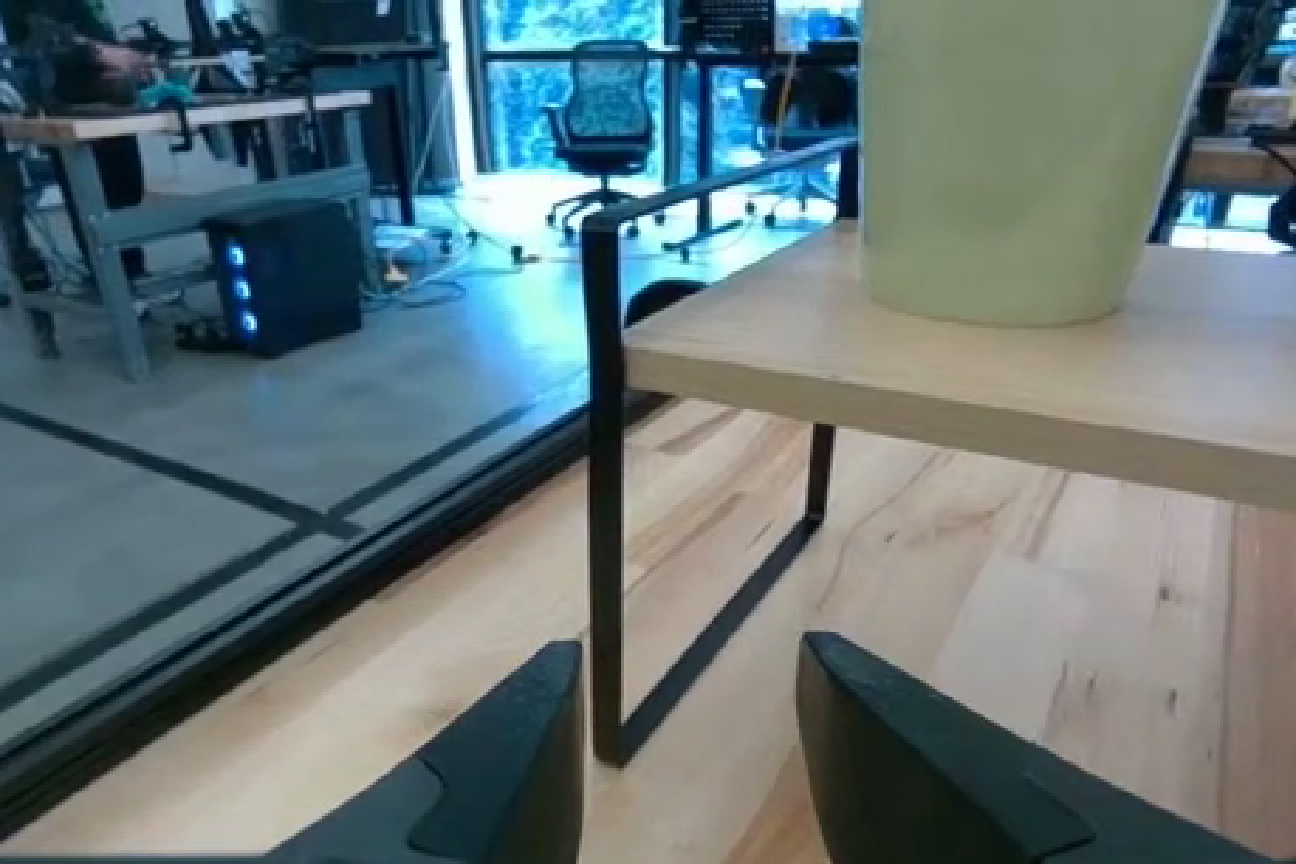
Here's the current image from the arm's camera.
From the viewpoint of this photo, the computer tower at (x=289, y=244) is 3.17 m away.
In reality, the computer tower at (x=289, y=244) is 0.51 m wide.
